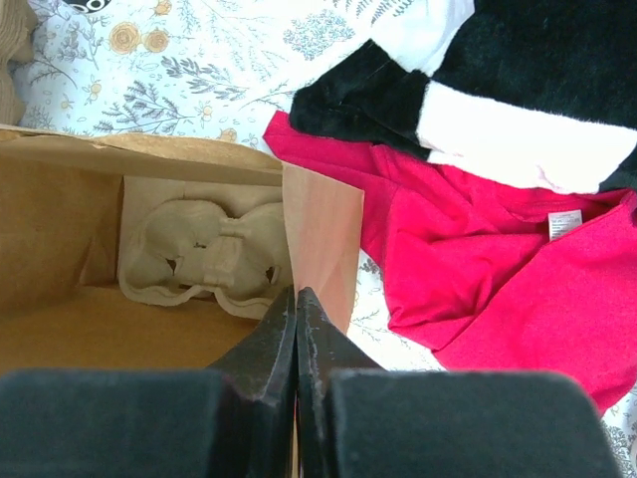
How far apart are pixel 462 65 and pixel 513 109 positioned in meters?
0.049

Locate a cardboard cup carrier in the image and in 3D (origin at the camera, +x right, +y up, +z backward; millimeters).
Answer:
(207, 249), at (-99, -9, -378)

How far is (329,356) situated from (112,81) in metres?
0.500

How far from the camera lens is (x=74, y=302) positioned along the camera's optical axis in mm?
353

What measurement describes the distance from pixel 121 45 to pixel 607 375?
1.936ft

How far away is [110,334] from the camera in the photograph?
31.6 cm

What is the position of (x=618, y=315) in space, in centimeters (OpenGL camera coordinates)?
(24.1, -6.2, -35.4)

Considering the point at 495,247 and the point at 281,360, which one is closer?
the point at 281,360

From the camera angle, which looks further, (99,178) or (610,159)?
(99,178)

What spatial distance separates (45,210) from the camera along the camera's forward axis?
320 millimetres

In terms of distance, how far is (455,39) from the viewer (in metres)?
0.327

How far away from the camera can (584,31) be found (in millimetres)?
273

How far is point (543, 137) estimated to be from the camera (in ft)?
1.034

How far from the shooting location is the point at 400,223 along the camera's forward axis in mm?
402

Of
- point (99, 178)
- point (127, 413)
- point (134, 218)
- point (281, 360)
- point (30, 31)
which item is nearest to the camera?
point (127, 413)

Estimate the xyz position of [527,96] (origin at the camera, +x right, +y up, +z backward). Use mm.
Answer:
(142, 98, -300)

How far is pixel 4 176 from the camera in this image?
0.283 metres

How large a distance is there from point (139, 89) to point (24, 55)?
5.50 inches
